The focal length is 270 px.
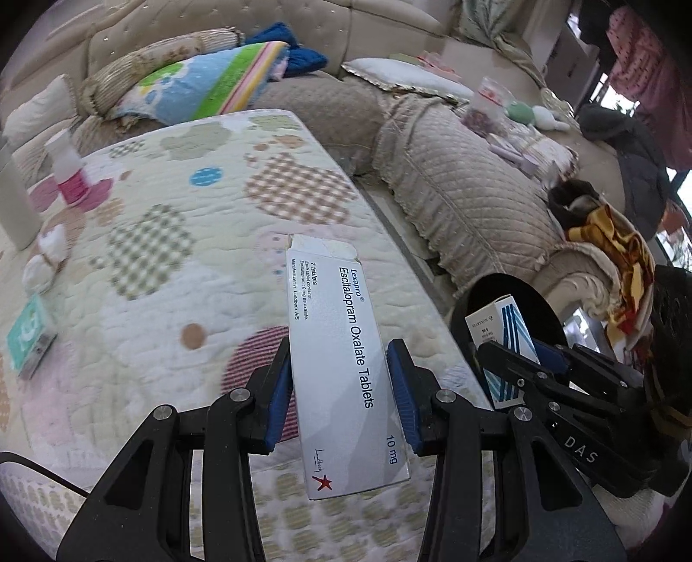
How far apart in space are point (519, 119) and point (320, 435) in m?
1.370

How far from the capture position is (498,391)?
0.459 feet

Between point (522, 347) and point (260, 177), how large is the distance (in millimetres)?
313

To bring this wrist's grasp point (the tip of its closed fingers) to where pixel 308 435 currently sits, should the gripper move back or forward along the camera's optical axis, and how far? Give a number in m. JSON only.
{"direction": "back", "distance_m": 0.045}

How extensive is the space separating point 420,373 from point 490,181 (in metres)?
0.794

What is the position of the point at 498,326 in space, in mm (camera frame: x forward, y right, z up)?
(144, 96, -27)

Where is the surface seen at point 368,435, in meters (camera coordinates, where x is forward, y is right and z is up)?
(0.090, 0.010, -0.058)

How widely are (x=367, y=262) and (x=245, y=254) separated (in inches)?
4.47

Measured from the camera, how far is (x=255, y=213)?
10.15 inches

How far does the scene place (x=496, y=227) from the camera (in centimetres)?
65.4

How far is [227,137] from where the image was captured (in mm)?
335

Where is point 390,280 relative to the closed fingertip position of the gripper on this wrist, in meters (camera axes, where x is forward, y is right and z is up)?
(0.117, 0.045, 0.037)

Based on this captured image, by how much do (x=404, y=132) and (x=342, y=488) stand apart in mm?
1118

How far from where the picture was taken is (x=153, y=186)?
25.5 centimetres

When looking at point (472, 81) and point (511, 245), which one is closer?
point (511, 245)

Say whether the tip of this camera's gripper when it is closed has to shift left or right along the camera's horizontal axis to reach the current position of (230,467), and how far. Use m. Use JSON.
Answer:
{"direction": "left", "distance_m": 0.027}

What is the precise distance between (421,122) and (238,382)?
3.506ft

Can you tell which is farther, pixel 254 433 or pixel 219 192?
pixel 219 192

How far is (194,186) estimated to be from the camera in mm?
266

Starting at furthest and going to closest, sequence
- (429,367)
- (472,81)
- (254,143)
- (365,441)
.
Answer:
(472,81)
(254,143)
(429,367)
(365,441)

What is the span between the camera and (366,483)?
0.259ft

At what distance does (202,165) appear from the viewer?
0.949 feet

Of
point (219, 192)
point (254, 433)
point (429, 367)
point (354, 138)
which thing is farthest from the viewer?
point (354, 138)

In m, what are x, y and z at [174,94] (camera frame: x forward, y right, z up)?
(0.558, -0.533, 0.597)

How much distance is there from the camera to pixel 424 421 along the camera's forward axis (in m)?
0.070

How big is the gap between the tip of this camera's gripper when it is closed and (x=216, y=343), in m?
0.106

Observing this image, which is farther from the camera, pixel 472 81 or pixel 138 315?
pixel 472 81
